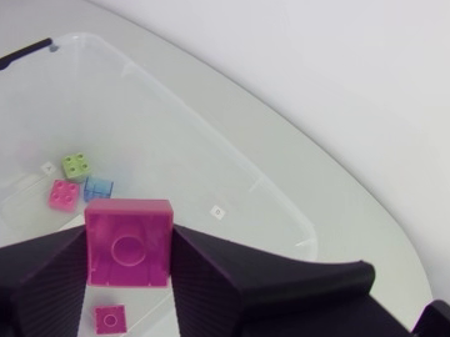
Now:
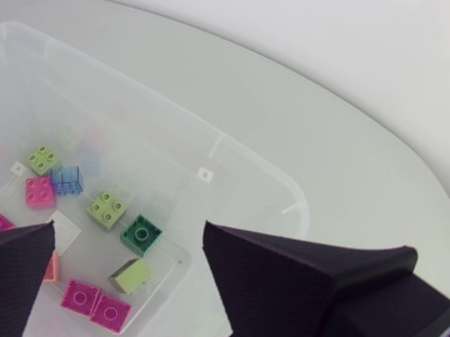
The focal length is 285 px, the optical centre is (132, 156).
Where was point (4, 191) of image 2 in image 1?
[30, 186]
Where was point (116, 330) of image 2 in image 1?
[114, 336]
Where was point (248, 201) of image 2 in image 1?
[267, 234]
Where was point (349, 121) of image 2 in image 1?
[348, 190]
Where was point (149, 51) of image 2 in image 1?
[185, 91]
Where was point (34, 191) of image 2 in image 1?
[60, 193]
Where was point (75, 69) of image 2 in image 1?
[146, 93]
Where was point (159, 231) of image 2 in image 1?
hidden
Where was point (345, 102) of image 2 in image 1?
[347, 173]
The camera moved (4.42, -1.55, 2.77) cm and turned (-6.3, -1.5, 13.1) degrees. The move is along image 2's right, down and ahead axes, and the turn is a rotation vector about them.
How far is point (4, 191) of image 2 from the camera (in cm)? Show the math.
Match in image 1: (30, 186)
Lens distortion: too large to triangulate
Depth: about 32.7 cm
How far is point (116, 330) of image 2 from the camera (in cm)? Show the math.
Match in image 1: (114, 336)
Lens distortion: too large to triangulate
Depth: about 23.3 cm
